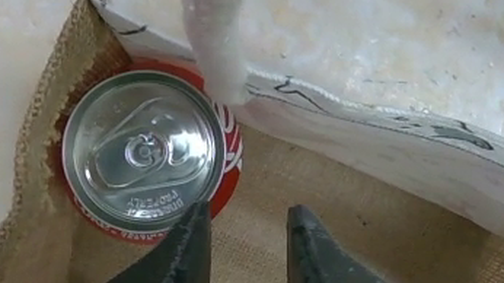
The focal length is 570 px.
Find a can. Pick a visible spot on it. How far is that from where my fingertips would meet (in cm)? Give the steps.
Where the fingertips would meet: pixel (249, 220), depth ≈ 14.9 cm
Can: pixel (149, 146), depth ≈ 18.3 cm
Forward = object depth - fingertip depth = 18.3 - 14.9 = 3.4 cm
Right of the fingertips ≈ -3.2 cm
Down from the fingertips ≈ -1.9 cm
Straight-line distance = sqrt(forward^2 + right^2 + down^2) = sqrt(3.4^2 + (-3.2)^2 + (-1.9)^2) = 5.0 cm
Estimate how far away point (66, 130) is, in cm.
17.5
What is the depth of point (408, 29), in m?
0.313
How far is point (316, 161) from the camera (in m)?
0.305
